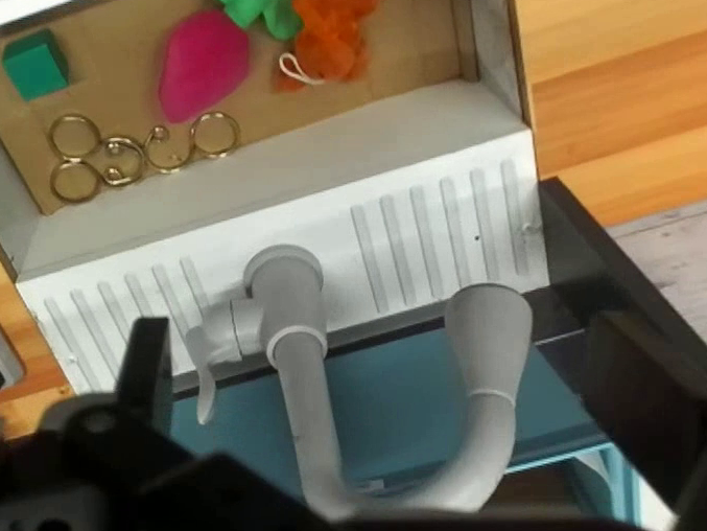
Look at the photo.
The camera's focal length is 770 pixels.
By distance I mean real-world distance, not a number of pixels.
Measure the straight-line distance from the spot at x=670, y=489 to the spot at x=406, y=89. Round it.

Somewhere around 17 in.

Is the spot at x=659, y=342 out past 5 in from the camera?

Yes

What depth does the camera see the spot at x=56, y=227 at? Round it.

Roughly 20 in from the viewpoint.

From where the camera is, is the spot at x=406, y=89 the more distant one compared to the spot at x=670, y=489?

Yes

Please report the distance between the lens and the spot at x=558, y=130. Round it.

Looks like 18 in.

